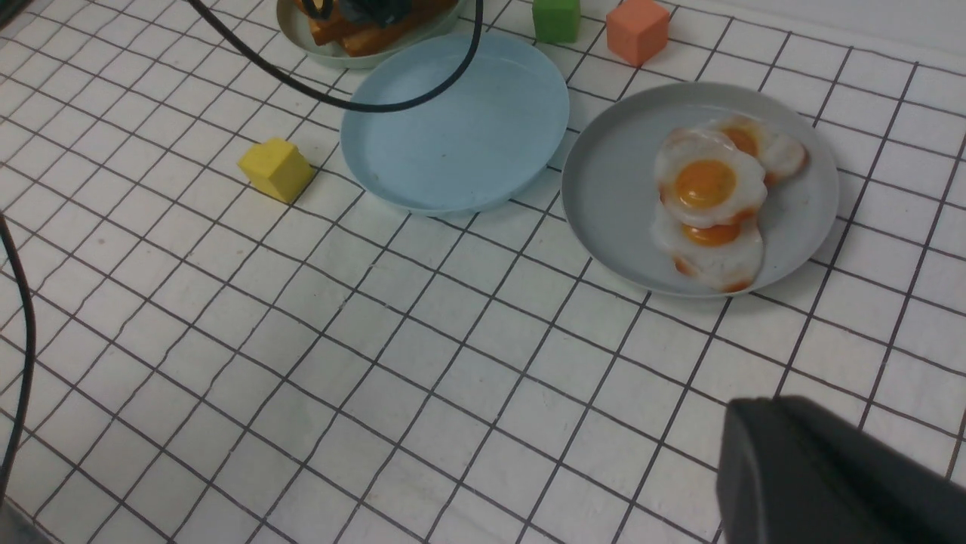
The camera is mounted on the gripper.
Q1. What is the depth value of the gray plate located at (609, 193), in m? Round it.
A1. 0.51 metres

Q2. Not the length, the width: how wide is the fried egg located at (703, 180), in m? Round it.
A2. 0.07 metres

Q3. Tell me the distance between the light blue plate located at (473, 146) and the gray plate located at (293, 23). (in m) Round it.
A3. 0.24 metres

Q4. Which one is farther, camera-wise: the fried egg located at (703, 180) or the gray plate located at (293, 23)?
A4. the gray plate

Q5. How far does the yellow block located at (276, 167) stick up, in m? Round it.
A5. 0.03 metres

